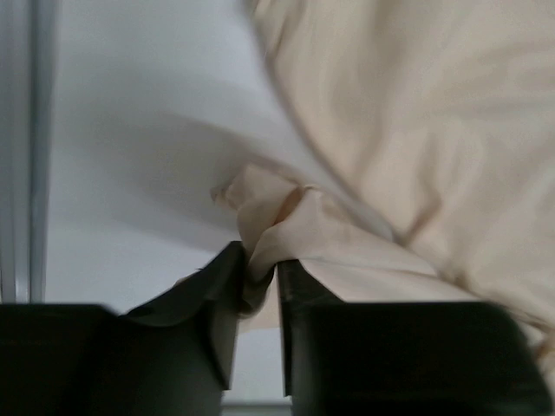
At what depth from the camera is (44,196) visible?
232 millimetres

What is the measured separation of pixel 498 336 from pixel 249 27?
198 mm

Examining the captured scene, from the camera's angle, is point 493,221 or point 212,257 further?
point 493,221

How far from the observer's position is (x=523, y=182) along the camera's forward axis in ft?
1.00

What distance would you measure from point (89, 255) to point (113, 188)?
6.8 centimetres

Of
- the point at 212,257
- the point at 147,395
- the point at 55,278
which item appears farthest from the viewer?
the point at 55,278

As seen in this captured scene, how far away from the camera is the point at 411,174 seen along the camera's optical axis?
0.906ft

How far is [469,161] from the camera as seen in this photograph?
11.05 inches

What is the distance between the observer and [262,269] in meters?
0.14

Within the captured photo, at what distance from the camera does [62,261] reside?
0.27 meters

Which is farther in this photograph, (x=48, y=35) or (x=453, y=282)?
(x=453, y=282)

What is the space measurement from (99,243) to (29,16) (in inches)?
6.04

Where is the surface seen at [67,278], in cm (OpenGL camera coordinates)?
(-16.7, -5.5, -27.7)

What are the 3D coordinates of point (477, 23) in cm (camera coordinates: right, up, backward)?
(12.8, 11.7, -20.9)

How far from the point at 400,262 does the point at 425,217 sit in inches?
2.03

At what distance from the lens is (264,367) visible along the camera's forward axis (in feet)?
1.35

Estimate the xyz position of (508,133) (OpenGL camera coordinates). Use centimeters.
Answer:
(19.0, 6.3, -27.0)

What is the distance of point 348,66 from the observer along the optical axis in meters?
0.21

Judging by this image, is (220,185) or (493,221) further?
(493,221)

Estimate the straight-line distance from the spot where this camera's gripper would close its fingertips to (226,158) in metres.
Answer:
0.11

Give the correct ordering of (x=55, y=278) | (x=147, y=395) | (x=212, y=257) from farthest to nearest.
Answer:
(x=55, y=278), (x=212, y=257), (x=147, y=395)

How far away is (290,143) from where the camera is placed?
0.24 metres

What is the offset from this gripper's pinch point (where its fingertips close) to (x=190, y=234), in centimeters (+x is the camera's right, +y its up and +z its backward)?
(-5.9, -0.2, -12.2)

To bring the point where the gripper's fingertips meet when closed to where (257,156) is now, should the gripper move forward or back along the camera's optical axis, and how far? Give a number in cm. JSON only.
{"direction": "forward", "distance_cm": 9.1}

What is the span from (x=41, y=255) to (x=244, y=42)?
21.9 centimetres

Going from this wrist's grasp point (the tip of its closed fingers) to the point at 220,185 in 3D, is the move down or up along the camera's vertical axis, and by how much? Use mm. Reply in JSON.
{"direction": "up", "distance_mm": 35}

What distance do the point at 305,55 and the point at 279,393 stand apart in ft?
1.39
